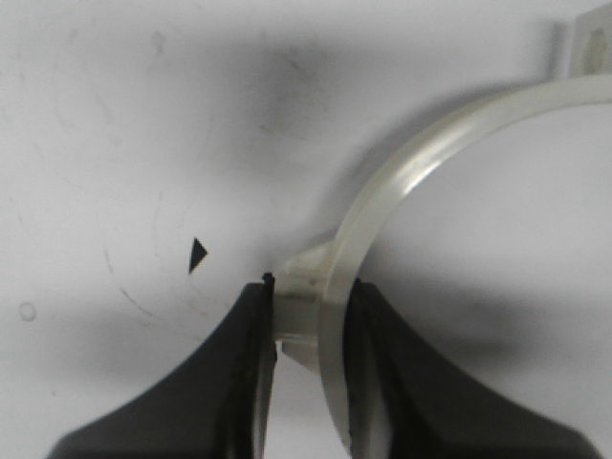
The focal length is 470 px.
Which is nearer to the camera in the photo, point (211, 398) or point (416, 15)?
point (211, 398)

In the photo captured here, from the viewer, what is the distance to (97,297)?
13.8 centimetres

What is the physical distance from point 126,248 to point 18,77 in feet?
0.175

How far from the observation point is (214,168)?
0.132 metres

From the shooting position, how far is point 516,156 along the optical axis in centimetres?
13.4

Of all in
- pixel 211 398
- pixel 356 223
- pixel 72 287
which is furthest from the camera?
pixel 72 287

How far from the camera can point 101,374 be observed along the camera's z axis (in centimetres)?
14.2

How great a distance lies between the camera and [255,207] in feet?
0.442

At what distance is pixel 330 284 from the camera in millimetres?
119

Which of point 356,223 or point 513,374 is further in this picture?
point 513,374

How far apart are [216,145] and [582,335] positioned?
4.91 inches

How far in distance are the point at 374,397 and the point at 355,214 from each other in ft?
0.149

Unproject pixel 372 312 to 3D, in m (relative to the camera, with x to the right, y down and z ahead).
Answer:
(0.015, 0.023, 0.105)

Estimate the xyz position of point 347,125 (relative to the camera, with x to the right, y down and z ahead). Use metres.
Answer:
(0.011, -0.023, 0.131)

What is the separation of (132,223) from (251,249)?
0.034m

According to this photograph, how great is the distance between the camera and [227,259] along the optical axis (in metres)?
0.137

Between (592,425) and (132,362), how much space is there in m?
0.146

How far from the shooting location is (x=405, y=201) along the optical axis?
0.446ft

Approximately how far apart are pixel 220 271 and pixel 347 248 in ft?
0.137

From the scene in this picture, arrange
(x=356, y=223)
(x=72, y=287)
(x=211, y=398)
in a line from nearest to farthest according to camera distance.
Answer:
(x=211, y=398), (x=356, y=223), (x=72, y=287)

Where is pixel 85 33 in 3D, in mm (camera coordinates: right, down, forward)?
(-58, -46, 125)

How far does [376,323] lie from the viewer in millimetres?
99

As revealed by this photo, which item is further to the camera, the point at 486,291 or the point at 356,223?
the point at 486,291
